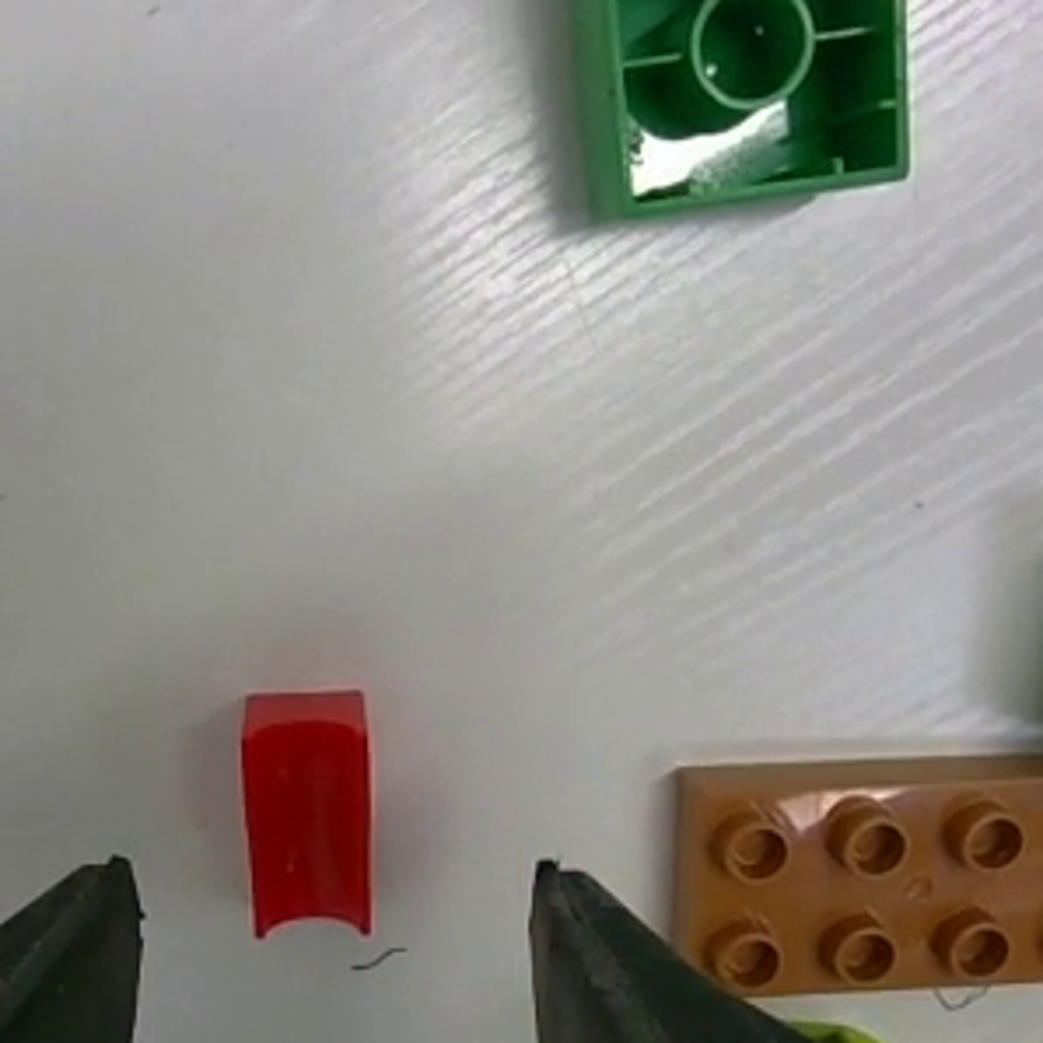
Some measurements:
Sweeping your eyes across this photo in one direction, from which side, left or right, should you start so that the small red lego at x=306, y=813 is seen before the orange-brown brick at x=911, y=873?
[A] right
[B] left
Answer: B
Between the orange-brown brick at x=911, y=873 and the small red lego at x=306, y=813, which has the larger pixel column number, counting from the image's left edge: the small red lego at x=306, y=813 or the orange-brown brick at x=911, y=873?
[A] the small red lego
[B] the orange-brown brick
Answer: B
